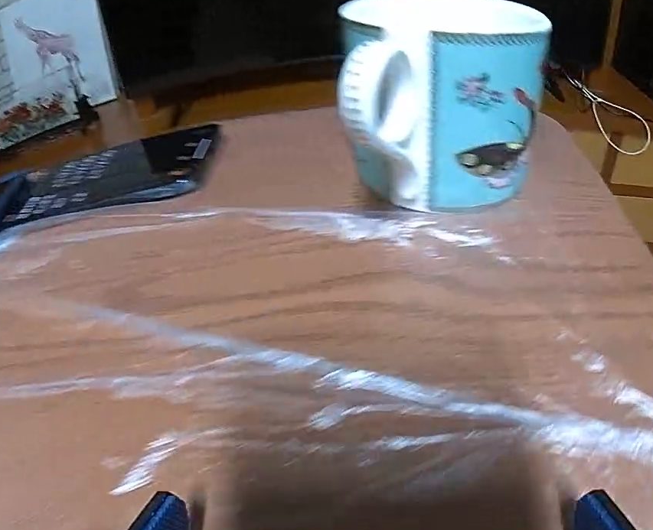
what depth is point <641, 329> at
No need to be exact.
14 cm.
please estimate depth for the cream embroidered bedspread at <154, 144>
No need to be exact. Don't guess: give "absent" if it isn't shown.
absent
